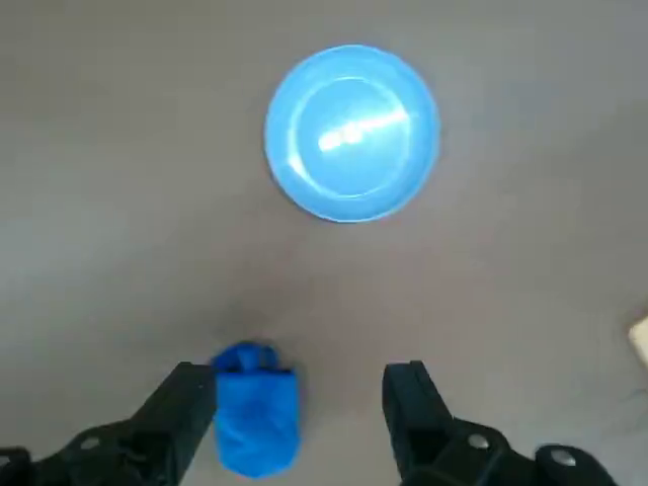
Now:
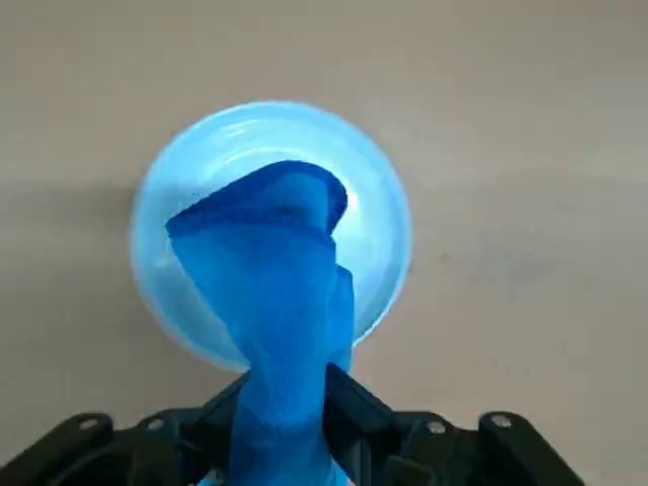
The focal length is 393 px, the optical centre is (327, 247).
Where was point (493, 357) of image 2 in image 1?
[523, 172]
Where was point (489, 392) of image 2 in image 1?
[528, 197]
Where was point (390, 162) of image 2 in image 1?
[408, 63]
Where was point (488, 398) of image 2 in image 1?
[528, 201]
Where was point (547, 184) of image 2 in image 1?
[524, 36]
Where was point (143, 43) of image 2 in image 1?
[238, 48]
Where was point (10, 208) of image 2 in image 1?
[201, 171]
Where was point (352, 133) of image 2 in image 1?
[378, 52]
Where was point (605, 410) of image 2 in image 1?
[624, 185]
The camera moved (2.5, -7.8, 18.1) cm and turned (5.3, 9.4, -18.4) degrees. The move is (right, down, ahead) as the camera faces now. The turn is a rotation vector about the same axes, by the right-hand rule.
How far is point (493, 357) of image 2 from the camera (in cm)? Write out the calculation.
Same point in image 1: (523, 172)
Lens distortion: small
Without the rotation = (523, 172) rotated by (-5.3, -9.4, 18.4) degrees = (455, 263)
Shift in y = 263 − 357 = -94 px
Pixels from centre = 263 − 247 = 16 px
Depth = (focal length × move down − pixels from centre × move ahead) / shift = (393 × (-7.8) − 16 × 18.1) / (-94) = (-3065.4 − 289.6) / (-94) = -3355 / (-94) = 35.7 cm
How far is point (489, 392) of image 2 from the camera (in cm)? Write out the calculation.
Same point in image 1: (528, 197)
Lens distortion: small
Without the rotation = (528, 197) rotated by (-5.3, -9.4, 18.4) degrees = (453, 287)
Shift in y = 287 − 392 = -105 px
Pixels from centre = 287 − 247 = 40 px
Depth = (focal length × move down − pixels from centre × move ahead) / shift = (393 × (-7.8) − 40 × 18.1) / (-105) = (-3065.4 − 724) / (-105) = -3789.4 / (-105) = 36.1 cm
